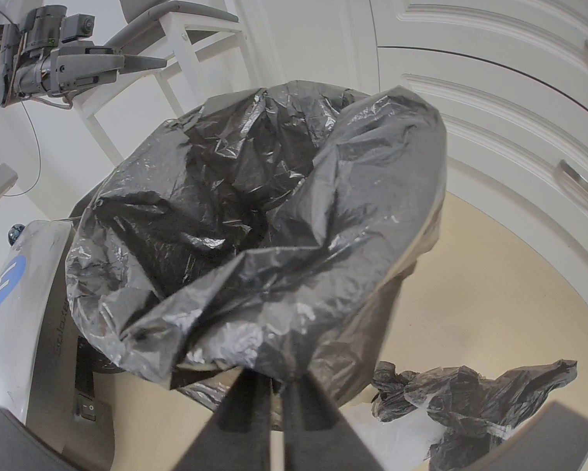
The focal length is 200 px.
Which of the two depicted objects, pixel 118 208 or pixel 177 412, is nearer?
pixel 118 208

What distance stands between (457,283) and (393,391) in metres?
0.209

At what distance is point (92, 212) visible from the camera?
10.4 centimetres

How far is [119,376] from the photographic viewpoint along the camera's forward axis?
235 mm

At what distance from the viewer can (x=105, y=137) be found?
1.194 feet

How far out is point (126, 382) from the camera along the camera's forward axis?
22.8cm

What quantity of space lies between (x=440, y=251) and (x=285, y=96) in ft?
1.047

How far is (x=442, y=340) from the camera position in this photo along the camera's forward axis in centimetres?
21.3

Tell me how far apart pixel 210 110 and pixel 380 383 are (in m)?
0.291

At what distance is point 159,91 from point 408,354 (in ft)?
3.190

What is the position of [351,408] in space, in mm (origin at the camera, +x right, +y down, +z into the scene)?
(73, 198, 185)

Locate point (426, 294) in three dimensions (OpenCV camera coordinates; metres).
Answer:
(0.194, 0.082, 0.258)

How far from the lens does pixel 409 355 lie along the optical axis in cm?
21.2

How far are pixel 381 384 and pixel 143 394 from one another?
35.5 centimetres

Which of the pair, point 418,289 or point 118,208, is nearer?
point 118,208

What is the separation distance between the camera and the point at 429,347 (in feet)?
0.697

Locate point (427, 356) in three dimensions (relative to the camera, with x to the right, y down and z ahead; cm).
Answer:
(17.3, 14.8, 20.5)

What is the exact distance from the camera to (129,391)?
0.715ft

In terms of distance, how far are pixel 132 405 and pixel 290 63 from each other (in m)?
0.870

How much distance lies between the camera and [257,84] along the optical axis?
576 millimetres
